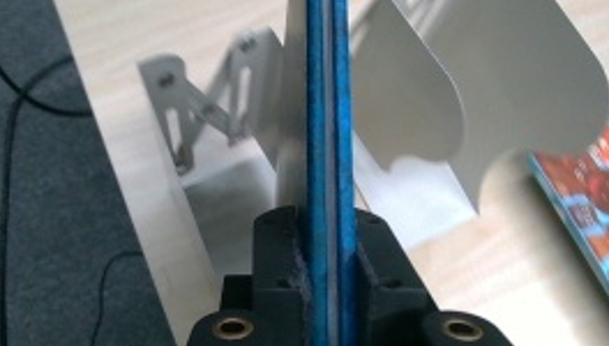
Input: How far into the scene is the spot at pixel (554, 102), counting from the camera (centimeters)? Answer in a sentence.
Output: Measured from the camera, the spot at pixel (554, 102) is 31.9 centimeters away.
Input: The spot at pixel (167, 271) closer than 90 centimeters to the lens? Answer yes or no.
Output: yes
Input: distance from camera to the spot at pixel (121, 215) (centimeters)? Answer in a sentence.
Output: Seen from the camera, the spot at pixel (121, 215) lies at a depth of 101.1 centimeters.
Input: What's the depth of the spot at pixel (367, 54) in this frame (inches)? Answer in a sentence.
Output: The spot at pixel (367, 54) lies at roughly 13.7 inches from the camera.
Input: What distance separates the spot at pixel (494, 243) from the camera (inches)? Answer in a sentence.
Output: The spot at pixel (494, 243) appears at a camera distance of 16.7 inches.
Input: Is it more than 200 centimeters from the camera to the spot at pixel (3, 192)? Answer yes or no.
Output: no
